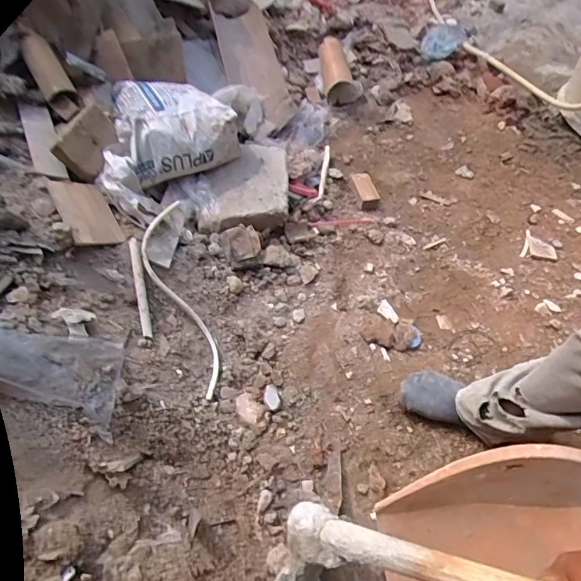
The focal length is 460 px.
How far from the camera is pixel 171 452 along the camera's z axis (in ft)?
2.400

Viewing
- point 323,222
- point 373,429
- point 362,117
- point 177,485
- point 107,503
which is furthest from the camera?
point 362,117

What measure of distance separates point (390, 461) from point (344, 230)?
56.0 centimetres

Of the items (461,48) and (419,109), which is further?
(461,48)

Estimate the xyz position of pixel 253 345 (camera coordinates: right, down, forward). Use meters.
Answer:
(-0.073, 0.108, 0.892)

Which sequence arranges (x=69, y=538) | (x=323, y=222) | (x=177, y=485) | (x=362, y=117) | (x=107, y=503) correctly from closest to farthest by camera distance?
(x=69, y=538)
(x=107, y=503)
(x=177, y=485)
(x=323, y=222)
(x=362, y=117)

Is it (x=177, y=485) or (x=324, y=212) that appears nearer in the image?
(x=177, y=485)

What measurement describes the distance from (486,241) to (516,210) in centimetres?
15.6

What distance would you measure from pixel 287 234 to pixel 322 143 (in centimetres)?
43.1

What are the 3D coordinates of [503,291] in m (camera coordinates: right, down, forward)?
(0.493, 0.002, 1.054)

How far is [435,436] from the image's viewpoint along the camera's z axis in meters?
0.847

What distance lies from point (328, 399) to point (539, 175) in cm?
96.1

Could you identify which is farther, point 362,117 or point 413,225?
point 362,117

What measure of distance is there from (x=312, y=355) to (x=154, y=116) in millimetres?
578

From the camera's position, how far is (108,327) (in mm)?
766

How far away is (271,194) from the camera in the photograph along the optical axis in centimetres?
102.3

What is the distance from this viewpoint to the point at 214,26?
1.210 metres

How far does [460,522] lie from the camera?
0.754 meters

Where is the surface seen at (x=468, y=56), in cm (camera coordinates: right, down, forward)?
(61.5, -80.8, 156.8)

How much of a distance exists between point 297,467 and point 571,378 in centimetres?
45.5

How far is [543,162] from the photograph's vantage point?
1.349 meters

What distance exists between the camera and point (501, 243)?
1.173m

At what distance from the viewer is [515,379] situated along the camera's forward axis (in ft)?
2.518
